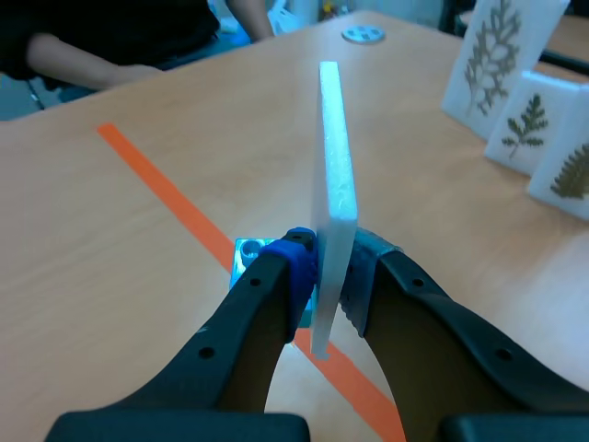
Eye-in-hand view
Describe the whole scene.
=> A dark two-fingered gripper is working above a light wooden table with a stripe running across it. Pale cards with leaves on them stand on the right. Part of a person's arm and dark clothing can be seen at the top left.
the depth at the leaf card at (333, 166)?
=> 90 mm.
Any idea how far the leaf card at (333, 166) is from pixel (50, 359)?
=> 244 mm.
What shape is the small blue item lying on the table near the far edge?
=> It looks round and flat, like a disc.
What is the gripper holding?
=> A thin, flat white piece
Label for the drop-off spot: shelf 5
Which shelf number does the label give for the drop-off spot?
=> The label gives shelf 5.
